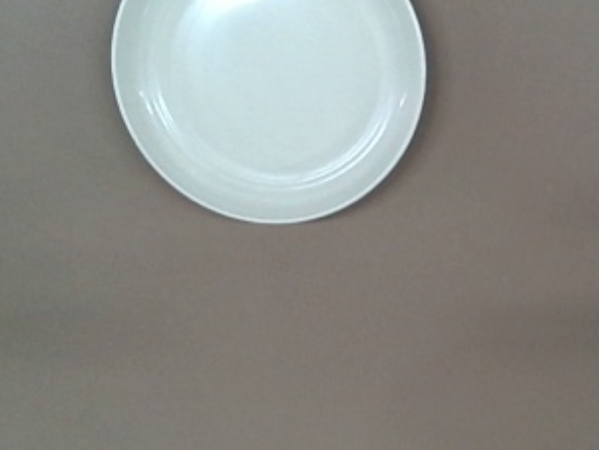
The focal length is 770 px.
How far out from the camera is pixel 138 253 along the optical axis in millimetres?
572

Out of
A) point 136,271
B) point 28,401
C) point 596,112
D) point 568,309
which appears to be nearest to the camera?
point 596,112

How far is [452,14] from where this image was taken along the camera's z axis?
0.496m

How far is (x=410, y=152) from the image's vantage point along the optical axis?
52.4 cm

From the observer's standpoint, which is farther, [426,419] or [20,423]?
[20,423]

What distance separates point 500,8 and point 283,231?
212 mm

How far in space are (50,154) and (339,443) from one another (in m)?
0.295

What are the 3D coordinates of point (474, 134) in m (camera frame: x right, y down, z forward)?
(0.119, -0.062, 0.514)

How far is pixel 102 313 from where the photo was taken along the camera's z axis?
588mm

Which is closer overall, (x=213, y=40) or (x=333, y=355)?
(x=213, y=40)

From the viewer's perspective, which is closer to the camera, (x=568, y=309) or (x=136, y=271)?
(x=568, y=309)

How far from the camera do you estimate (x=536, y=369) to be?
55.3 centimetres

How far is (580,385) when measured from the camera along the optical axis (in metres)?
0.552

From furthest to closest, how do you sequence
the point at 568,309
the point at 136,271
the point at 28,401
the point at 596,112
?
the point at 28,401
the point at 136,271
the point at 568,309
the point at 596,112

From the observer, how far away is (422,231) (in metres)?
0.537

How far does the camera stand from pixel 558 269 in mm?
531

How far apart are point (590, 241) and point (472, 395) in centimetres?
14.5

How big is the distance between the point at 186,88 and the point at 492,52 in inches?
8.05

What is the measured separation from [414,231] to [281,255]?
0.096 meters

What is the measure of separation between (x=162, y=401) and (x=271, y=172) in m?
0.200

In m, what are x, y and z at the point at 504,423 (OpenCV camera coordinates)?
(0.155, 0.151, 0.568)

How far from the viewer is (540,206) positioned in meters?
0.521

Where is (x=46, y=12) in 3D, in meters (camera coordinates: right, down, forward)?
(-0.163, -0.139, 0.535)
